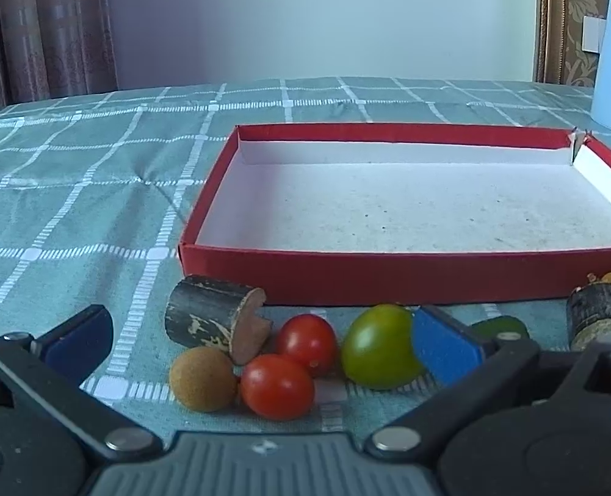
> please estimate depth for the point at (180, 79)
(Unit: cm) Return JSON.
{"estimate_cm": 124.3}
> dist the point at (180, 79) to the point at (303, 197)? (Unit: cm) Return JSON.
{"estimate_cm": 109.1}
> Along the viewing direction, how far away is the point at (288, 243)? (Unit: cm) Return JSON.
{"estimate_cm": 27.2}
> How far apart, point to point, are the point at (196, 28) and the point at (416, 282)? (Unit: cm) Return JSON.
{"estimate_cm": 119.1}
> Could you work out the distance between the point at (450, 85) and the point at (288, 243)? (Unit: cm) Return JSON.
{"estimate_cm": 52.6}
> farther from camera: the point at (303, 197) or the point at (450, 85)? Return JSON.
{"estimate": "point at (450, 85)"}
